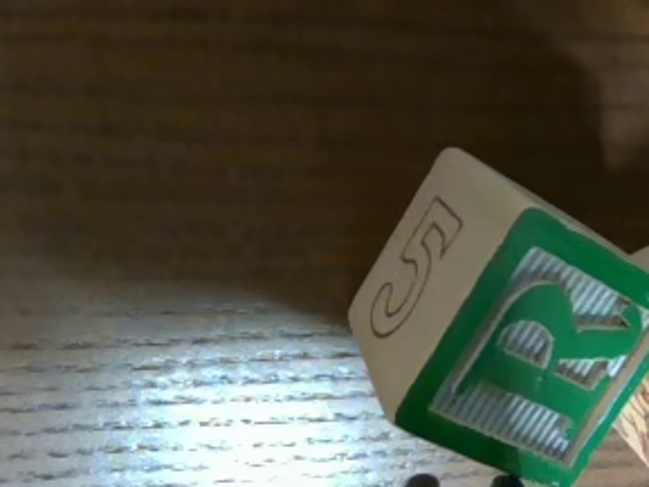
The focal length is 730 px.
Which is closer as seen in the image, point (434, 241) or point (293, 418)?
point (434, 241)

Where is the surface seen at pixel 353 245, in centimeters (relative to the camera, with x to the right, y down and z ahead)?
(0.5, 0.0, 10.7)

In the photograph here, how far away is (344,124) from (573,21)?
0.04m

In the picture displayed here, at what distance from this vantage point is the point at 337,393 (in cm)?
11.5

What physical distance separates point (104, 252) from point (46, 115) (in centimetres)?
1.9

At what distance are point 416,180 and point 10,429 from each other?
0.218 feet

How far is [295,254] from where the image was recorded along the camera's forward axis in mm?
106

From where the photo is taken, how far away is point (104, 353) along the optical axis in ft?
0.35

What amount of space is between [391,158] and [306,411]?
0.137ft

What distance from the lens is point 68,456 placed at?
0.11 m

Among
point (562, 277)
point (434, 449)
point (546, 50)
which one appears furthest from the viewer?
point (434, 449)

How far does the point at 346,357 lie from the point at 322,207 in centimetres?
2.4

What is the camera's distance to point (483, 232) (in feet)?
0.27

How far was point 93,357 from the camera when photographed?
107 mm

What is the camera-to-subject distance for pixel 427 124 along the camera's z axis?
10.2 centimetres

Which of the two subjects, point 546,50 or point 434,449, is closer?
point 546,50

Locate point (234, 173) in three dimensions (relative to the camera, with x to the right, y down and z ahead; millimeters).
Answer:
(-11, -9, 101)

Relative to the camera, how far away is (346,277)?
4.27 inches

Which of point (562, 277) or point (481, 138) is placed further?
point (481, 138)

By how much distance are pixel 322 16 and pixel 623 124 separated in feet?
0.16

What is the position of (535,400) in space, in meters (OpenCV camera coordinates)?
(0.025, 0.019, 0.083)

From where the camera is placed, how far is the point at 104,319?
0.347 ft

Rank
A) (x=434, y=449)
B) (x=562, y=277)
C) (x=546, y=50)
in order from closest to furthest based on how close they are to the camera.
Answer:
(x=562, y=277)
(x=546, y=50)
(x=434, y=449)
